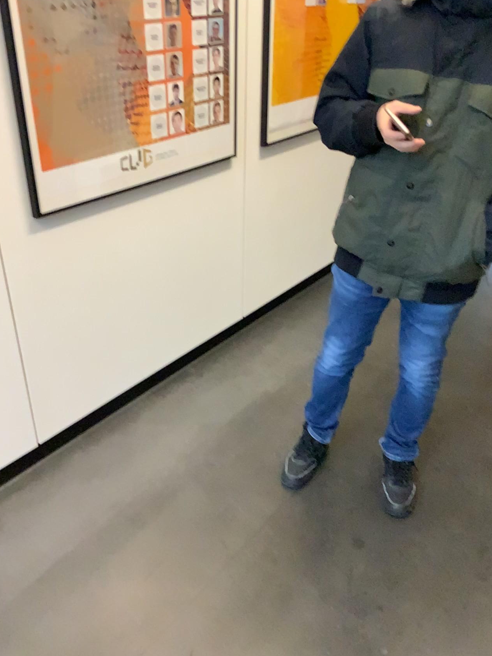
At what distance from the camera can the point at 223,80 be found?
223 cm

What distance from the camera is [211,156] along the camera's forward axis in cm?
229

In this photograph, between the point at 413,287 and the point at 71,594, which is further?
the point at 71,594

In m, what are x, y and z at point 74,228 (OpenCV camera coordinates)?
(-0.53, -0.31, 1.92)

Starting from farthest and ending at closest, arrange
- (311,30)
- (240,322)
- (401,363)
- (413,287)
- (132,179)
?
(240,322) > (311,30) > (132,179) > (401,363) > (413,287)

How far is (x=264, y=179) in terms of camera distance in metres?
2.66

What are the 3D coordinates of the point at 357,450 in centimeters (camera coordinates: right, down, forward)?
(40, 44, 220)

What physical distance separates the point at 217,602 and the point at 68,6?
1638 millimetres

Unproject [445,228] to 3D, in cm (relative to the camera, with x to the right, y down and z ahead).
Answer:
(47, -23, 144)

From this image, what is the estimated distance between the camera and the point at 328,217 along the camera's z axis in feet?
10.5

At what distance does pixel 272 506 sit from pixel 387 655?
56 centimetres

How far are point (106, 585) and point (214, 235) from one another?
1367mm

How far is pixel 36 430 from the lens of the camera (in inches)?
80.8

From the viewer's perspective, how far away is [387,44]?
4.69 ft

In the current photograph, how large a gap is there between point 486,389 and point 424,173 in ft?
4.66

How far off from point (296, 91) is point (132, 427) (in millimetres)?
1550

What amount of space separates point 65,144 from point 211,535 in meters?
1.22

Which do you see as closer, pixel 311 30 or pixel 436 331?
pixel 436 331

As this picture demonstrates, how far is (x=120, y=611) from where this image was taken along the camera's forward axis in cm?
165

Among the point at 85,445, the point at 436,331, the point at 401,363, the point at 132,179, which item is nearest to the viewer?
the point at 436,331

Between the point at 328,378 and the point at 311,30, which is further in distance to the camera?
the point at 311,30

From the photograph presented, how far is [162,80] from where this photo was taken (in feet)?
6.52

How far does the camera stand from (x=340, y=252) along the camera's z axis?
5.40 feet
